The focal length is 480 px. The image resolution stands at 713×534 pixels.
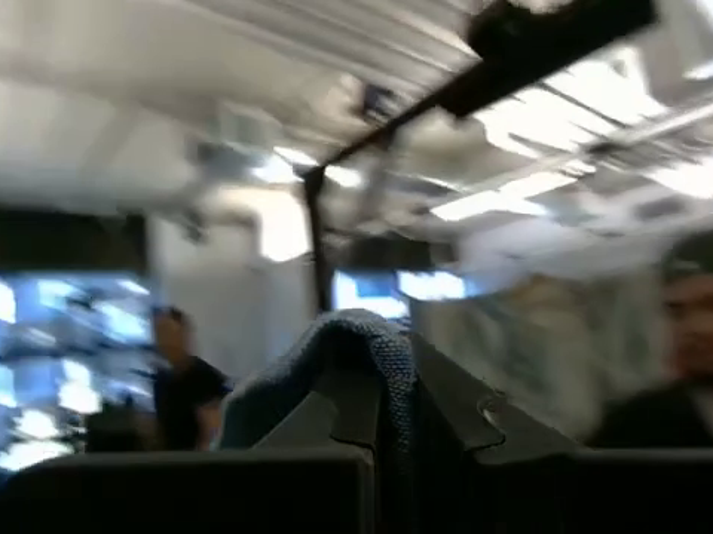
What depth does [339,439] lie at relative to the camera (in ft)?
0.199

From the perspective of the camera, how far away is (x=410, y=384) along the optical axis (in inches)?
3.19

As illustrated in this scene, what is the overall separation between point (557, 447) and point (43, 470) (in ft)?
0.164

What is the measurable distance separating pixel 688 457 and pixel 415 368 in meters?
0.049

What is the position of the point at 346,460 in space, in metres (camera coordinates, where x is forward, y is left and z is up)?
(0.035, 0.001, -0.014)

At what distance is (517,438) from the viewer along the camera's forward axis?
6.0 cm

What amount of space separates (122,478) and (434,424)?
0.150 feet

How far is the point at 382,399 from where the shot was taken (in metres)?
0.075

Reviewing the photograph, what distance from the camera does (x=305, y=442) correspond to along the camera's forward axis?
0.060m

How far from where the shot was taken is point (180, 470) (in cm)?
3.5

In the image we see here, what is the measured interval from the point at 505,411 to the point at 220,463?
0.046 metres

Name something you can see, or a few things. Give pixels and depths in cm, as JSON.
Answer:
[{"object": "shirt", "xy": [392, 361], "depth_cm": 8.2}]

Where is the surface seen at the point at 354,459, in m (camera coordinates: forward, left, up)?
(0.035, 0.000, -0.014)

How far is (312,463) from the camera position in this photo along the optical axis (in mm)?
35

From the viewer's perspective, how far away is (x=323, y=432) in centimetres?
6.2
